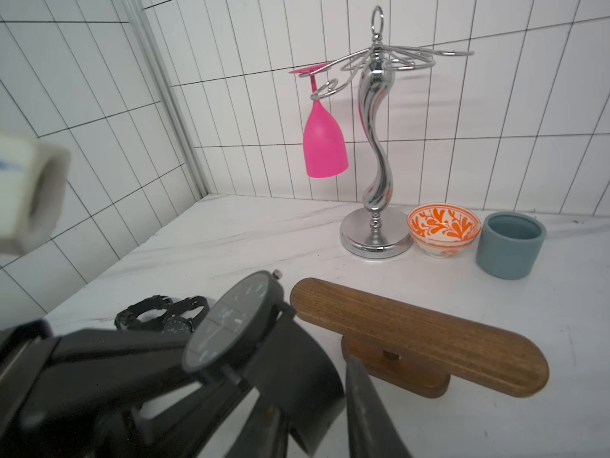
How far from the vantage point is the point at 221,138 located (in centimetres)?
76.5

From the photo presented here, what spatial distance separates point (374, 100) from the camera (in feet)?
1.275

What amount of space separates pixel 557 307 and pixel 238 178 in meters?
0.777

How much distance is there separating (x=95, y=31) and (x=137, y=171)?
0.961ft

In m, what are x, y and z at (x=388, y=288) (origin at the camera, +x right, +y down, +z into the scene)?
(0.139, 0.091, 0.417)

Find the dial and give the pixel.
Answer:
[233,321]

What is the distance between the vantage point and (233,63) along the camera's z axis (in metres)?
0.636

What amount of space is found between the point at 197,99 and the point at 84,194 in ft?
1.167

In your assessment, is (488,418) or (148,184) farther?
(148,184)

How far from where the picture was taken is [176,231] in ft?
2.280

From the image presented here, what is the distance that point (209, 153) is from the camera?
0.813m

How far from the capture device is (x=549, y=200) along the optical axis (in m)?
0.500

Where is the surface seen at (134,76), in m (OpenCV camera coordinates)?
(-0.434, -0.363, 0.673)

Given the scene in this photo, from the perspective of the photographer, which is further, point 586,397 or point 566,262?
point 566,262

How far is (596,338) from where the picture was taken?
11.70 inches

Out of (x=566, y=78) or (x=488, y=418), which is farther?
(x=566, y=78)

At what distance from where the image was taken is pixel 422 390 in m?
0.281

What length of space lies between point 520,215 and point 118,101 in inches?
34.48
